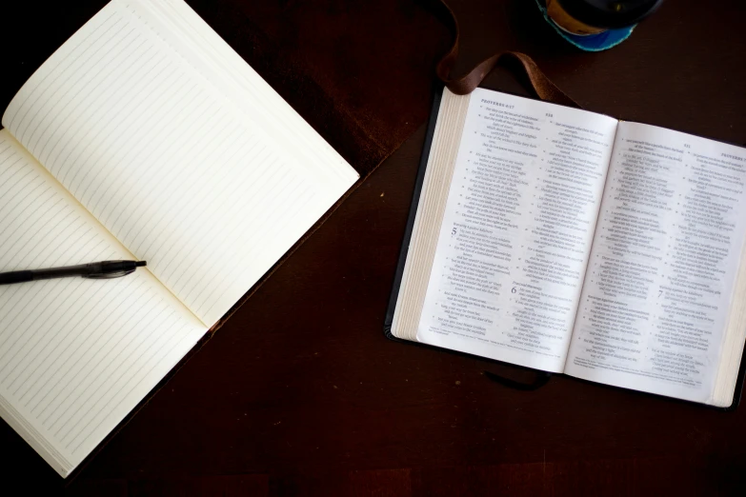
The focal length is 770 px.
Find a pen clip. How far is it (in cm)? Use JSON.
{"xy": [109, 275], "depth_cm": 55.8}
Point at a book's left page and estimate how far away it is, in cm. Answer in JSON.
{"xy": [505, 228], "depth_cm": 61.6}
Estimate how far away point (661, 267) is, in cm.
61.8
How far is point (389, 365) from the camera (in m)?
0.617
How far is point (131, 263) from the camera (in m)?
0.558
